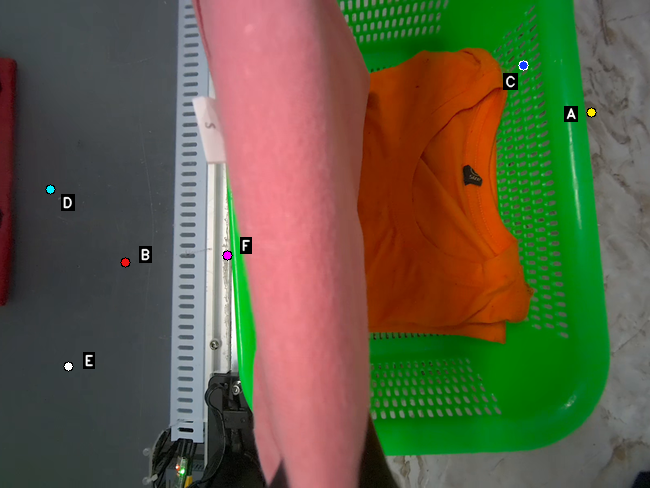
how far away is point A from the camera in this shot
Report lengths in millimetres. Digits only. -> 278
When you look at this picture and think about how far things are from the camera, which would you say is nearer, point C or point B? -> point C
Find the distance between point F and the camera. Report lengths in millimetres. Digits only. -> 316
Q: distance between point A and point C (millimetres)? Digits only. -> 130
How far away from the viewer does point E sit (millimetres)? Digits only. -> 332
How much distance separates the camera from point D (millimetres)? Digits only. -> 342
